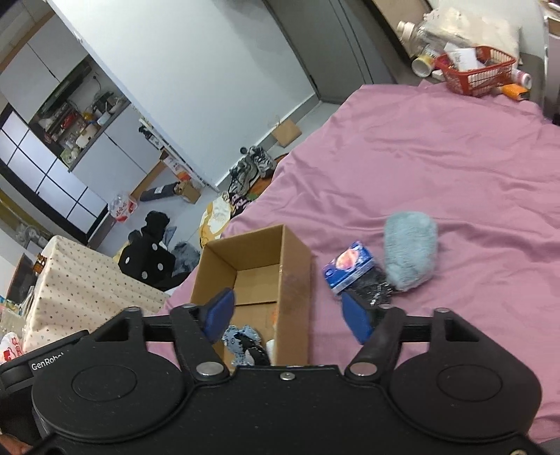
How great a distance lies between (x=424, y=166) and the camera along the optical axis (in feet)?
1.240

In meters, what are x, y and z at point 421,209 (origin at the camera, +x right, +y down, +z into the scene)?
(0.194, -0.031, 0.342)

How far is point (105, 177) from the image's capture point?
6.241ft

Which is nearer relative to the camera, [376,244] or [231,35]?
[376,244]

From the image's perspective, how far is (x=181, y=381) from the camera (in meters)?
0.049

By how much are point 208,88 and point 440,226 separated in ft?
4.138

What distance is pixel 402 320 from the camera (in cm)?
8.1

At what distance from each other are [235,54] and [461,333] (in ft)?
4.830

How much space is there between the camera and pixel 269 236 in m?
0.363

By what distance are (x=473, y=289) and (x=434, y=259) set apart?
2.72 inches

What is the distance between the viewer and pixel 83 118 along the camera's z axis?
1776mm

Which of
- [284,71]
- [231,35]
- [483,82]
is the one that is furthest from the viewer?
[284,71]

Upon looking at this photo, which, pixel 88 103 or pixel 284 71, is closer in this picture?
pixel 284 71

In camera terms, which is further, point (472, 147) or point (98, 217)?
point (98, 217)

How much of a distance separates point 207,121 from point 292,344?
1.249 metres

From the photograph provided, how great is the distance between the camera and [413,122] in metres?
0.435

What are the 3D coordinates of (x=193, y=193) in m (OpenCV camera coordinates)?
(-0.583, -0.235, 1.524)

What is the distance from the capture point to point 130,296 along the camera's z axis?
65.8cm

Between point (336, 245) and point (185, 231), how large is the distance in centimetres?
123.8

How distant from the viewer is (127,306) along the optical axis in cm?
61.7

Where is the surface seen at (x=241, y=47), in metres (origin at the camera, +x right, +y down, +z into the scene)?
(-0.247, -0.982, 1.122)

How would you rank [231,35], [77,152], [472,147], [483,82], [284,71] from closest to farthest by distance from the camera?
[472,147] < [483,82] < [231,35] < [284,71] < [77,152]

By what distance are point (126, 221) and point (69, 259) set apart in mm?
1733
